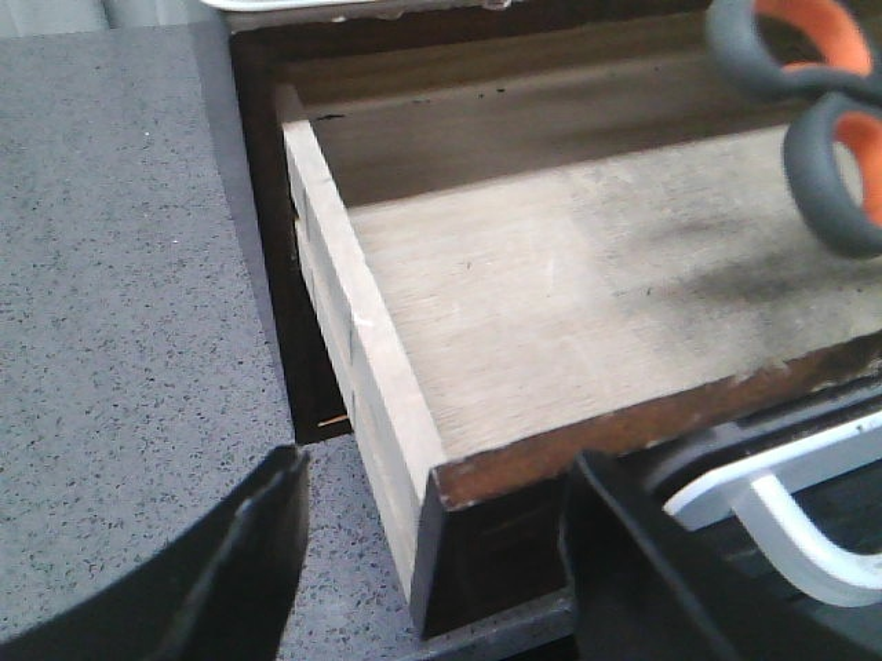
1. Forward gap along the approach axis between gripper tips and the drawer located at column 551, row 289? A rough figure will do. Reply in plain English.
For the fingertips to be even with the drawer located at column 551, row 289, the arm must advance 147 millimeters.
2. Please report the left/right offset of the drawer located at column 551, row 289 from the gripper. A rough figure will do. Reply in plain English.
The side-to-side move that centers the gripper on the drawer located at column 551, row 289 is 45 millimeters to the right.
